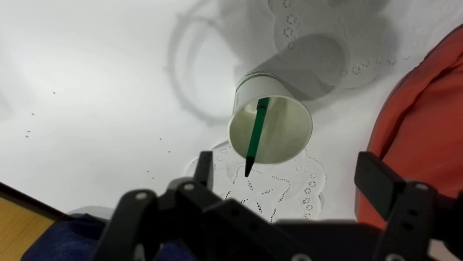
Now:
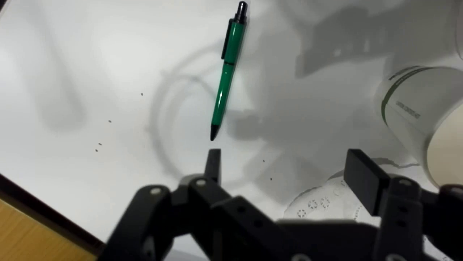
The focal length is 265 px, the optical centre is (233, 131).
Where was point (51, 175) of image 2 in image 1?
out of view
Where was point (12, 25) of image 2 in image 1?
out of view
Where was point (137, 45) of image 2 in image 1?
[42, 56]
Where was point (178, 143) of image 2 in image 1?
[90, 128]
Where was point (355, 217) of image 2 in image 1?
[237, 175]
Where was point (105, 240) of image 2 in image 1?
[49, 204]
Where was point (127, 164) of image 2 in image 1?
[53, 145]
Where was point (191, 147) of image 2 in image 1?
[102, 131]
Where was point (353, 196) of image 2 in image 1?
[233, 161]
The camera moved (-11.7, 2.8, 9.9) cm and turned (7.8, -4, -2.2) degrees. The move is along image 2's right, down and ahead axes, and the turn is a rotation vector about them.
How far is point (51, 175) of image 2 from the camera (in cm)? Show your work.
Match in image 1: out of view, so can't triangulate
Depth by eye ≈ 31.6 cm
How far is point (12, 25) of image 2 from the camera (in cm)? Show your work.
Match in image 1: out of view, so can't triangulate
Depth by eye ≈ 24.8 cm
